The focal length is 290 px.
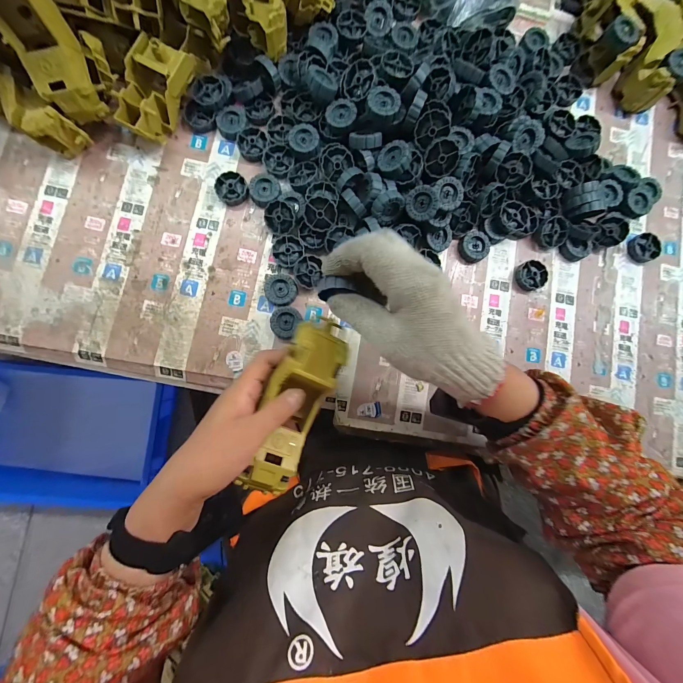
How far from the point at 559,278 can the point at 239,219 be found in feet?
1.416

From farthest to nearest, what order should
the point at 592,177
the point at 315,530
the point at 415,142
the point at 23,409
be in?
the point at 23,409 > the point at 592,177 > the point at 415,142 > the point at 315,530

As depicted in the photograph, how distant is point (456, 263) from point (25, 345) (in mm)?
545

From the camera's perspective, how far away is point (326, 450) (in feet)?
1.297

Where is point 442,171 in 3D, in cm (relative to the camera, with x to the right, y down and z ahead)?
(12.0, -20.2, 34.8)

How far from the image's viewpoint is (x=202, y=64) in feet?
1.210

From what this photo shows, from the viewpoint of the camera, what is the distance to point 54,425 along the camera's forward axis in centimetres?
102.3

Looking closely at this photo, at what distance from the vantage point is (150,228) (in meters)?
0.367

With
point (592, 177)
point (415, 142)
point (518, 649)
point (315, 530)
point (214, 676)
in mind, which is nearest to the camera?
point (518, 649)

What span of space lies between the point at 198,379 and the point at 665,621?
432 mm

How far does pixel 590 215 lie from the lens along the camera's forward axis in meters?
0.391

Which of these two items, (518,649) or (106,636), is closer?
(518,649)

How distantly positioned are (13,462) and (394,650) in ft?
4.655

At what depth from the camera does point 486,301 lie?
15.33 inches

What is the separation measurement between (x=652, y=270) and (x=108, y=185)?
0.730 meters

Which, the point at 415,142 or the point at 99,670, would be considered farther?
the point at 415,142

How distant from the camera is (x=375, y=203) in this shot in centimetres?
33.8

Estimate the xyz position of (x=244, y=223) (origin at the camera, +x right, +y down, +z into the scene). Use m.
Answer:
(-0.123, -0.150, 0.373)

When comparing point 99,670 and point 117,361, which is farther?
point 117,361

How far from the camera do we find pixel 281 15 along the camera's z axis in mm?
334

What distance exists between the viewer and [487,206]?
373 millimetres

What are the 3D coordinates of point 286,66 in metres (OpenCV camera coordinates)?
(-0.070, -0.350, 0.373)

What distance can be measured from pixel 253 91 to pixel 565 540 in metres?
0.591
